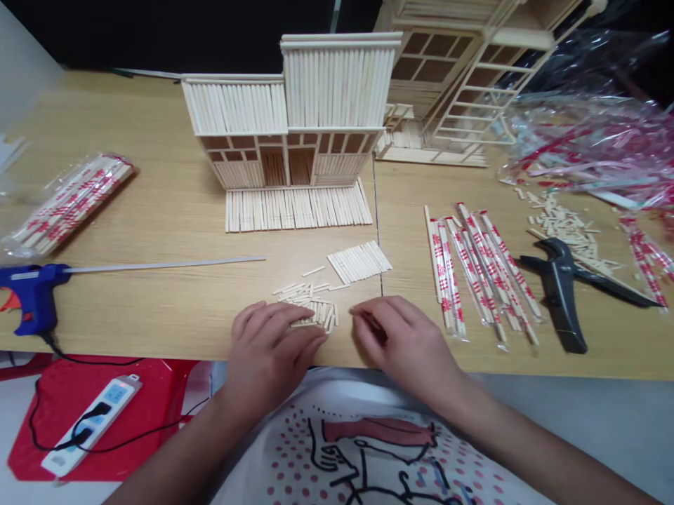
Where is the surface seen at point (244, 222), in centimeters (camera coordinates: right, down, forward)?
(-13.2, -5.6, 30.0)

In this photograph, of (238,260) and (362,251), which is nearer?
(238,260)

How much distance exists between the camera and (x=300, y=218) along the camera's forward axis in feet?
1.053

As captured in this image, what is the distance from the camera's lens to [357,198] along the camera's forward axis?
13.93 inches

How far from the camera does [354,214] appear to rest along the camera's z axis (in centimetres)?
34.1

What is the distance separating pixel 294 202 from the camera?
0.330 m

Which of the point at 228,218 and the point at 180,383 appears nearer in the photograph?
the point at 228,218

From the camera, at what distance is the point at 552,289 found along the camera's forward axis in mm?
358

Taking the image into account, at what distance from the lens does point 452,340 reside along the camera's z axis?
299 millimetres

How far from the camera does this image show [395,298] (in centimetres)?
25.9

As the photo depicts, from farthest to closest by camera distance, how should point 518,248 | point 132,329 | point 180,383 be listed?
point 180,383, point 518,248, point 132,329

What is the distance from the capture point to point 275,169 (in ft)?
1.132

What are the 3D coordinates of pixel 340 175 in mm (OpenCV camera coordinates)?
(2, -147, 329)

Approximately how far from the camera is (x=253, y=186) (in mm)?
314

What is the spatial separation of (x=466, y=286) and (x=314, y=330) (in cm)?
22.5

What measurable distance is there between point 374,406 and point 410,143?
0.518 metres

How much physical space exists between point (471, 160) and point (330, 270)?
357mm

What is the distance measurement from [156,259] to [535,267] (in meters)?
0.531

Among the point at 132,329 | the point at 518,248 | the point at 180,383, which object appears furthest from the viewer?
the point at 180,383

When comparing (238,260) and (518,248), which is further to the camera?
(518,248)

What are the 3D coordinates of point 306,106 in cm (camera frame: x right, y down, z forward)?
(-3.2, -19.7, 22.7)

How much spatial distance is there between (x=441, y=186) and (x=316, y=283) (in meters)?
0.300

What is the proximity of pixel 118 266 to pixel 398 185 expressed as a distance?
1.466 ft
